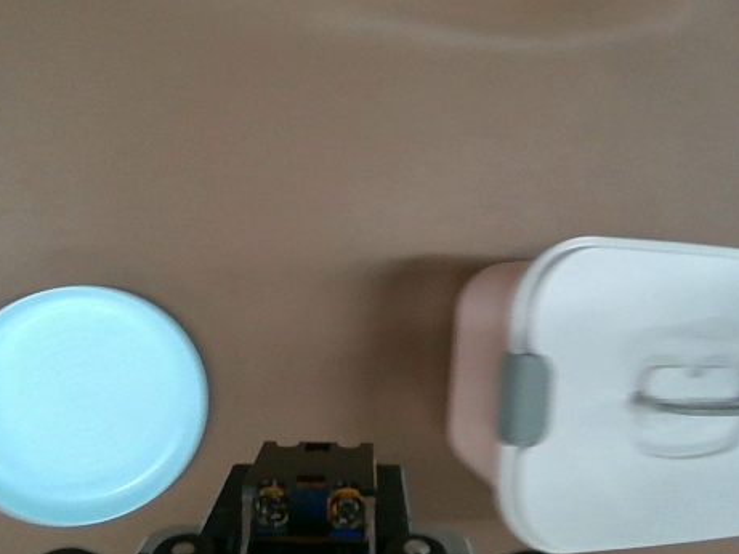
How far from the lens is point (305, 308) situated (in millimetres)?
539

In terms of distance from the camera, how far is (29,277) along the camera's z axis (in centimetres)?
46.6

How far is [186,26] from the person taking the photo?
0.496 m

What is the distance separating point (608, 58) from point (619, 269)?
0.281 meters

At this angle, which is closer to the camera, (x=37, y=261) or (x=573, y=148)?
(x=37, y=261)

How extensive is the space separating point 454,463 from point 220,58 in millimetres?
421

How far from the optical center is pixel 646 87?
0.646 meters

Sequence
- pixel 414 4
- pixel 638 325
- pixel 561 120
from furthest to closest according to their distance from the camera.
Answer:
pixel 561 120
pixel 414 4
pixel 638 325

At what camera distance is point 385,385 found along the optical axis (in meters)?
0.567

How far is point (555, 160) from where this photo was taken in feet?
2.016

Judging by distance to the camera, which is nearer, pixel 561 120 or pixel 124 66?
pixel 124 66

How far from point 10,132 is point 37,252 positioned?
92mm

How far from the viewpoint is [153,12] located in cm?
48.7

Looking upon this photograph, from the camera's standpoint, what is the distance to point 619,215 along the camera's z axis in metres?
0.643

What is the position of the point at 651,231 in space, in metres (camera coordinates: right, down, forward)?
(0.296, -0.048, 0.658)

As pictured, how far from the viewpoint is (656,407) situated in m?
0.463

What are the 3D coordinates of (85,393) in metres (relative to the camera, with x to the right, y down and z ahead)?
(-0.222, 0.091, 0.478)

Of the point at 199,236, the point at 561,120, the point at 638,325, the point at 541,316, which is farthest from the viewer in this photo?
the point at 561,120

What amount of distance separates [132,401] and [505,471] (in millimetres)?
293

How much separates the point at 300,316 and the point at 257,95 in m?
0.190

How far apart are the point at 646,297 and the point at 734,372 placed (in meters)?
0.112

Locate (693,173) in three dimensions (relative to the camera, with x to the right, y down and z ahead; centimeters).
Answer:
(34.6, -11.0, 67.2)
